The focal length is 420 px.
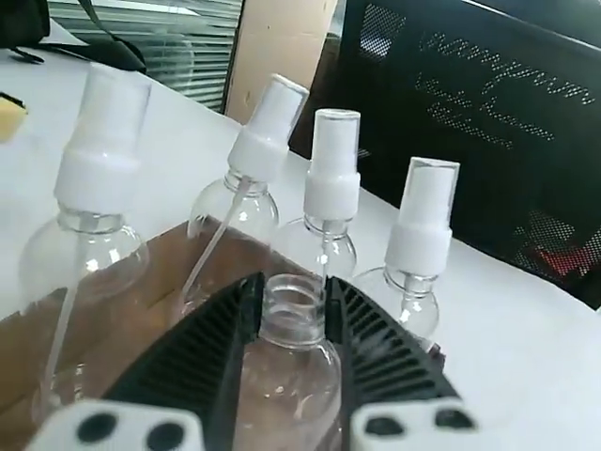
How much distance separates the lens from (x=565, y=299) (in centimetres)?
38.4

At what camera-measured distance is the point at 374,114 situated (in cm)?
56.8

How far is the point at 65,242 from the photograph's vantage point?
0.132 m

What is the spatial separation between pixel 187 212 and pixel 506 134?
0.376m

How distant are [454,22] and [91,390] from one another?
0.480 meters

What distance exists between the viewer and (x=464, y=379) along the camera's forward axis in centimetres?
26.6

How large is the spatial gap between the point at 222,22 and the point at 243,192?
101.5 cm

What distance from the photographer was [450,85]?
500 millimetres

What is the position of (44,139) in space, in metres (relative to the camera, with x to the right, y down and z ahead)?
(-0.210, -0.069, 0.336)

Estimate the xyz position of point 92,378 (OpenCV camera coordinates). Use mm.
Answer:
(-96, 67, 188)

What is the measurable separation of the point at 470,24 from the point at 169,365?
486 millimetres

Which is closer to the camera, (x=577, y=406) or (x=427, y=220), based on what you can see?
(x=427, y=220)

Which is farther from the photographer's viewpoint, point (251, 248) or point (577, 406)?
point (577, 406)

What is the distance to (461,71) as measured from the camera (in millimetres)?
486

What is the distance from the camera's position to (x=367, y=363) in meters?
0.094

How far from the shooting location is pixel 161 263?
0.233 m

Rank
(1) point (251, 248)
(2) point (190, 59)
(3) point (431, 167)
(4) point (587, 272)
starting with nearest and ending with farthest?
(3) point (431, 167), (1) point (251, 248), (4) point (587, 272), (2) point (190, 59)
